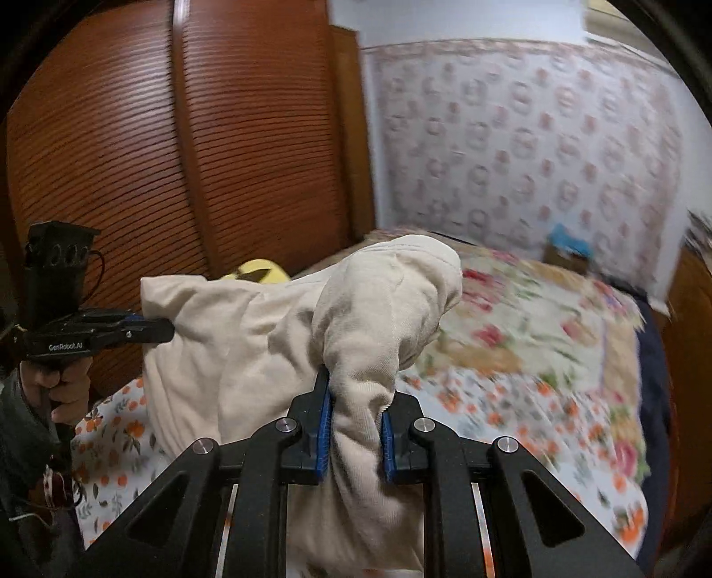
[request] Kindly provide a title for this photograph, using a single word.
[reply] Bedroom
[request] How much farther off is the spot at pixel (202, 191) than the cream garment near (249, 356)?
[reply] 62.4 centimetres behind.
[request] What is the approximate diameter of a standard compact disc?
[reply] A standard compact disc is approximately 12 centimetres in diameter.
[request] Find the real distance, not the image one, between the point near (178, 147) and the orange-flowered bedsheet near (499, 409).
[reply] approx 113.7 centimetres
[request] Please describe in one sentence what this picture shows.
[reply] A black gripper holds up a piece of cream fabric in a bedroom, while a second hand-held gripper at the left grasps another part of it above a bed with floral coverings.
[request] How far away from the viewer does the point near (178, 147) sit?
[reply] It's about 64.8 centimetres away.
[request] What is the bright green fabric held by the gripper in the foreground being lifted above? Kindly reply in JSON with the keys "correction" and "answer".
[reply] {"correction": "The fabric held by the gripper is cream, not bright green.", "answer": "a bed with floral coverings"}
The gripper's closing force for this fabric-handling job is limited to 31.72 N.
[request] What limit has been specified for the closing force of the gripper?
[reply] 31.72 N
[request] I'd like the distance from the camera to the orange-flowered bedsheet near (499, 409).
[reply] Maybe 47.6 centimetres.
